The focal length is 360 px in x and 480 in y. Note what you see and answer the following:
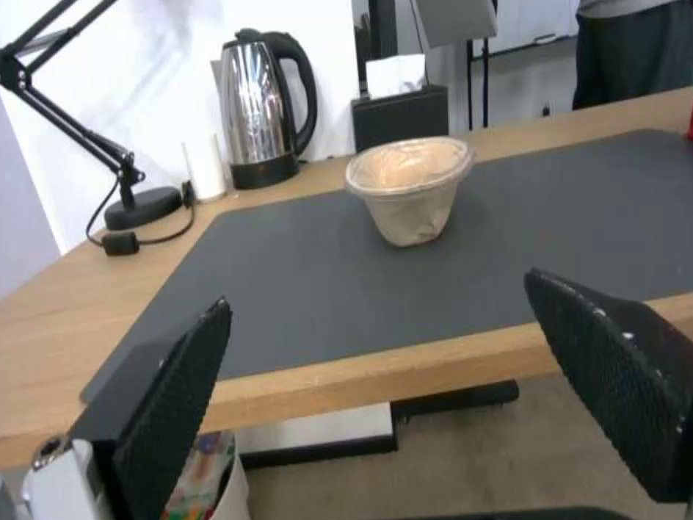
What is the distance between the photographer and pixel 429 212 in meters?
0.372

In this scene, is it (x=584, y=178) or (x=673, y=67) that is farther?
(x=673, y=67)

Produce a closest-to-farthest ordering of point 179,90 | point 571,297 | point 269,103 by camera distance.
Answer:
point 571,297, point 269,103, point 179,90

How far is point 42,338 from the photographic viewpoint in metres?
0.392

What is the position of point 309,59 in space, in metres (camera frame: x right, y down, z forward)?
(-0.085, -0.348, 0.823)

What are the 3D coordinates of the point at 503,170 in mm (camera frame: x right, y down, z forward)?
(255, -109, 577)

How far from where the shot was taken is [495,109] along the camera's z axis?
285.7cm

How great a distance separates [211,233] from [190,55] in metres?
0.441

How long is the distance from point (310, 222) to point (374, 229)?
0.363 feet

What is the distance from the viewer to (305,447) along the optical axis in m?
1.388

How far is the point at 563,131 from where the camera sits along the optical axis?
2.353 feet

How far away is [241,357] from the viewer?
29.8cm

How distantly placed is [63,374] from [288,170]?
0.526m

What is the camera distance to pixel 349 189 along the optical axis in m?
0.382

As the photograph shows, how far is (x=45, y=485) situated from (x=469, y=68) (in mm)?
2888

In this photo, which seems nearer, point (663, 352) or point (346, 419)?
point (663, 352)

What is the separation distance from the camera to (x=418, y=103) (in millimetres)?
745

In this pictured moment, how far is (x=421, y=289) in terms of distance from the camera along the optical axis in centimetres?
33.2

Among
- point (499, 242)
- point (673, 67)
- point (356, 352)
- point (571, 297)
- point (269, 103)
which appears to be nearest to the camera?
point (571, 297)

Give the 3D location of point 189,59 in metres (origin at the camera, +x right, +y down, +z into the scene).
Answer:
(-0.367, -0.353, 0.830)

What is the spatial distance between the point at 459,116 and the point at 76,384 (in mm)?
3276

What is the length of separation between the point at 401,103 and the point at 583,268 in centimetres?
50.7

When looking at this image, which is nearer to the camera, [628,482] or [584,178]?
[584,178]
